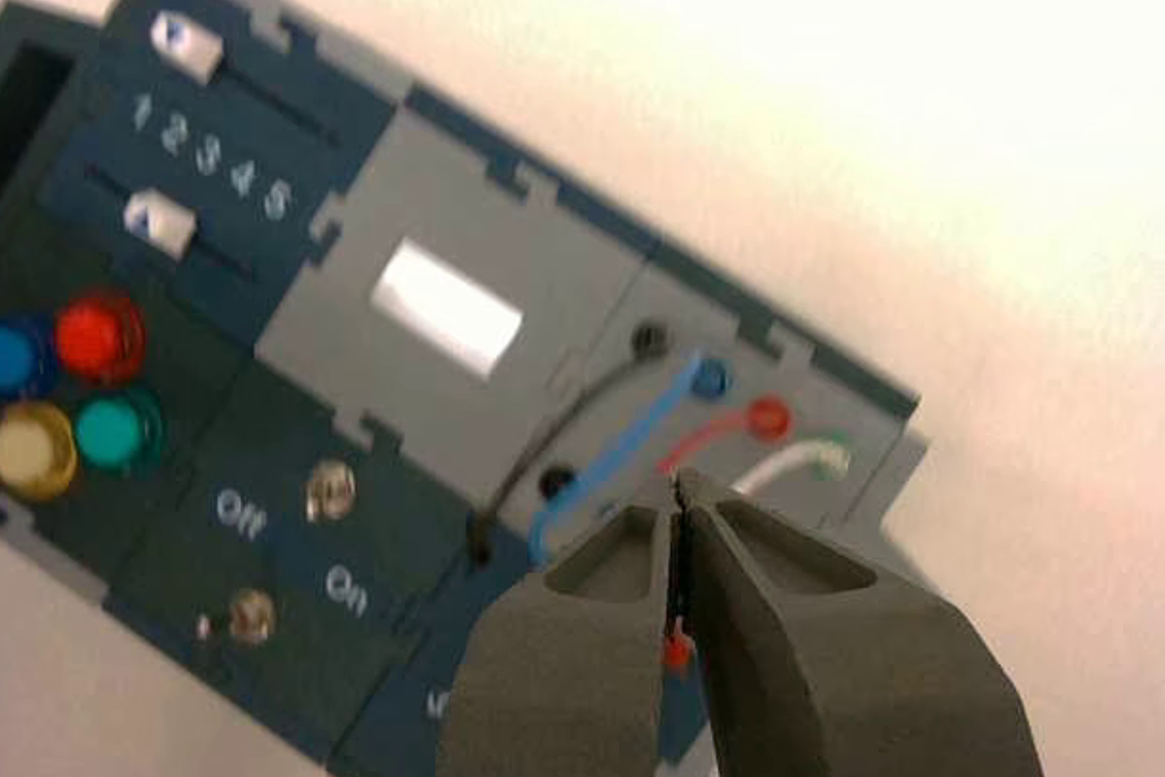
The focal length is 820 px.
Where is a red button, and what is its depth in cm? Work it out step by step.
Position in the image: (96, 325)
Opposite edges: (100, 294), (100, 382)
Apparent size = 382 - 294 = 88 px
Physical size: about 3.1 cm
Depth = focal length * physical size / apparent size = 820 * 3.1 / 88 = 28.9 cm
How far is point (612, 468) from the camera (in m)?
0.268
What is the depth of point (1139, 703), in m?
0.337
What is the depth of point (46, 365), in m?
0.285
